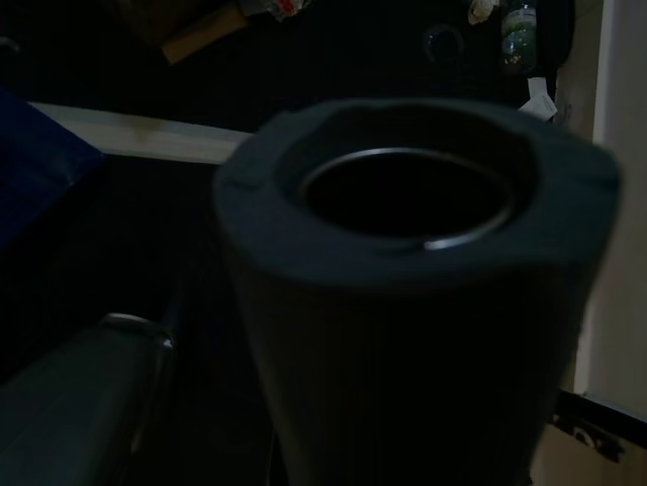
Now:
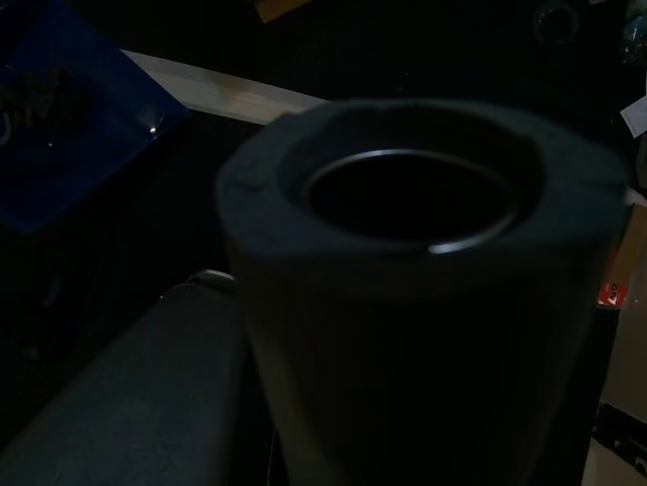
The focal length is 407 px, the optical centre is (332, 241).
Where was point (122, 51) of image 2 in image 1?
[29, 103]
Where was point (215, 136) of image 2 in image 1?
[134, 176]
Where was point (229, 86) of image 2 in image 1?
[143, 127]
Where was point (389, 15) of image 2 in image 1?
[290, 48]
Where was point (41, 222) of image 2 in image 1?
out of view
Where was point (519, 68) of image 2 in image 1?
[416, 85]
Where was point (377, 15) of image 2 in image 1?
[279, 48]
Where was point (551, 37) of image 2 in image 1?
[441, 56]
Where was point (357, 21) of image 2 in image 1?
[260, 56]
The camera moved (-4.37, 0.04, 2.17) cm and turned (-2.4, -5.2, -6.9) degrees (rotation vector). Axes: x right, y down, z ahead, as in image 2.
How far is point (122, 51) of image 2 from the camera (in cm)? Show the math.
Match in image 1: (29, 103)
Lens distortion: too large to triangulate
Depth ≈ 44.8 cm
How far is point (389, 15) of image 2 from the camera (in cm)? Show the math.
Match in image 1: (290, 48)
Lens distortion: small
Corrected for the turn = (290, 48) rotated by (2.4, 5.2, 6.9) degrees = (351, 26)
Disparity in x = 351 - 389 = -38 px
Pixels from centre = 351 - 332 = 19 px
Depth = (focal length × move right - pixels from centre × move ahead) / disparity = (407 × (-4.37) - 19 × 2.17) / (-38) = (-1778.59 - 41.23) / (-38) = -1819.82 / (-38) = 47.9 cm
